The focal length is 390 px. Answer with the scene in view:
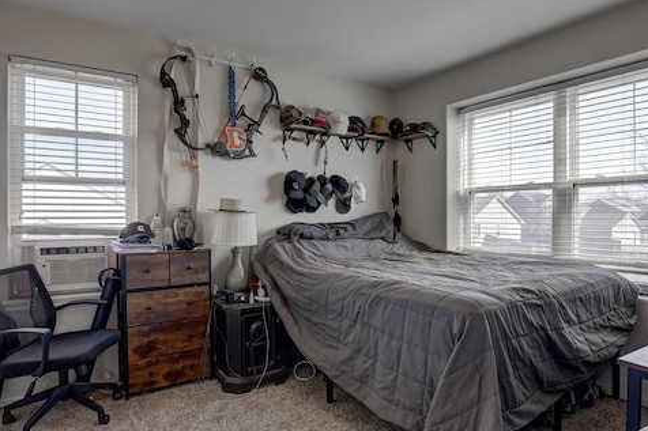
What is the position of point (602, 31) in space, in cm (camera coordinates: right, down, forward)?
(194, -128, 270)

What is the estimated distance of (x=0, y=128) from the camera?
8.20ft

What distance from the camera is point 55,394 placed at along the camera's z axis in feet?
7.12

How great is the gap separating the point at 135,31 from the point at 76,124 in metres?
0.82

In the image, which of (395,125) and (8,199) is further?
(395,125)

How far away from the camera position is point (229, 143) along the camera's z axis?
316cm

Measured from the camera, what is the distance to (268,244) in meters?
3.25

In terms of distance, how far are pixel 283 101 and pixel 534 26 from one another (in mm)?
2069

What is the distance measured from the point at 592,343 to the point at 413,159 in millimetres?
2477

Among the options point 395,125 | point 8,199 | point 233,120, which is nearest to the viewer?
point 8,199

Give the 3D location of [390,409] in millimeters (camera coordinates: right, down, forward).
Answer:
(318, 936, 1847)

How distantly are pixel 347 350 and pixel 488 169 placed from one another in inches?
93.2

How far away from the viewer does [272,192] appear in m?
3.53

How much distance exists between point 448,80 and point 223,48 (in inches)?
82.8

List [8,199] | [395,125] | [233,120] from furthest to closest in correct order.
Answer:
[395,125] → [233,120] → [8,199]

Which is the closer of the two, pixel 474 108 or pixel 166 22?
pixel 166 22

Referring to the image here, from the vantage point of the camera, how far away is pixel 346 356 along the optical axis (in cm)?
216

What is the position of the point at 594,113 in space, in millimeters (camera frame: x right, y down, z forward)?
(2029, -765, 2908)

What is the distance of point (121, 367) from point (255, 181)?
1.74 meters

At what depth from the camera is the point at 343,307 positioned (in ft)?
7.31

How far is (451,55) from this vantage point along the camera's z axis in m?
3.38

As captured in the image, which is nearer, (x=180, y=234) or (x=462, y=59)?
(x=180, y=234)

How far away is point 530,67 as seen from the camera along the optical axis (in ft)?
10.2
